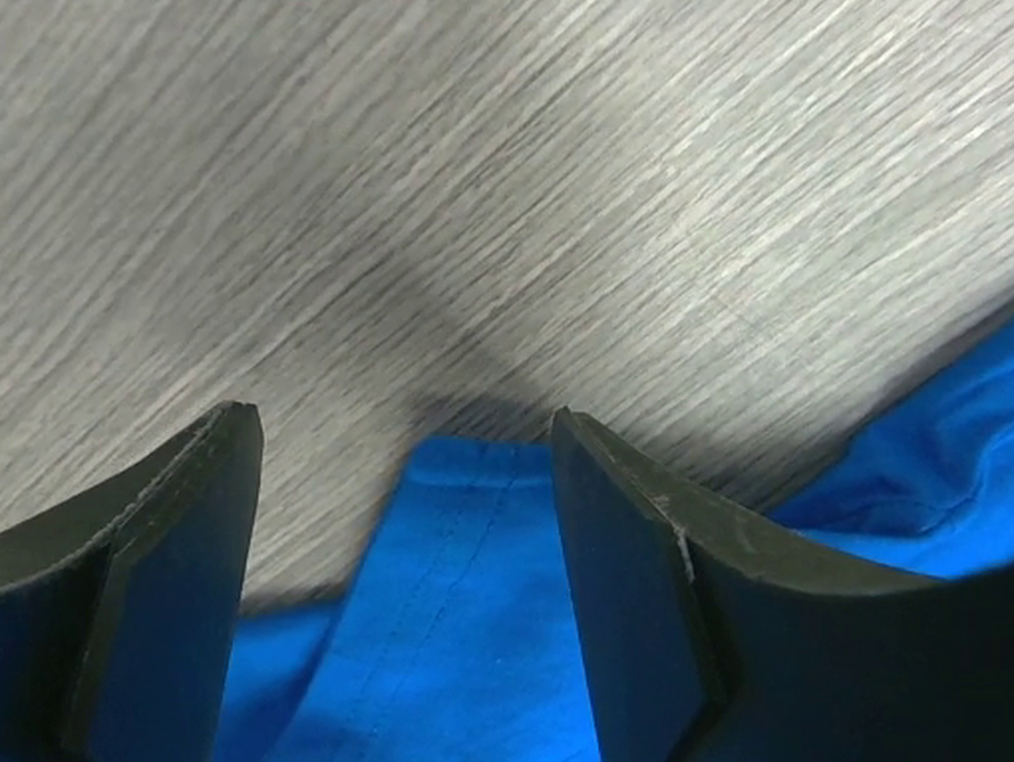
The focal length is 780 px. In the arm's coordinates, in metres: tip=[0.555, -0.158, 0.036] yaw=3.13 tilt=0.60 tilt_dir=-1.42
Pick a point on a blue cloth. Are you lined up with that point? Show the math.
Blue cloth: at (943, 488)
Where the gripper would land if it went straight down: (412, 392)
Gap right in the image ≈ 0.103 m
Gap up in the image ≈ -0.013 m
Image right, in the arm's axes = (cos(yaw), sin(yaw)) = (cos(3.13), sin(3.13)) = (-1.000, 0.012)
Image up, in the arm's axes = (-sin(yaw), cos(yaw)) = (-0.012, -1.000)
Move = gap right * image right + gap up * image up = 0.103 * (-1.000, 0.012) + (-0.013) * (-0.012, -1.000) = (-0.103, 0.014) m
Goal = tip + move = (0.555, -0.158) + (-0.103, 0.014) = (0.452, -0.144) m
Length of the move = sqrt((-0.103)^2 + 0.014^2) = 0.104 m
Lined up (within 0.02 m)? 0.104 >= 0.02, so no
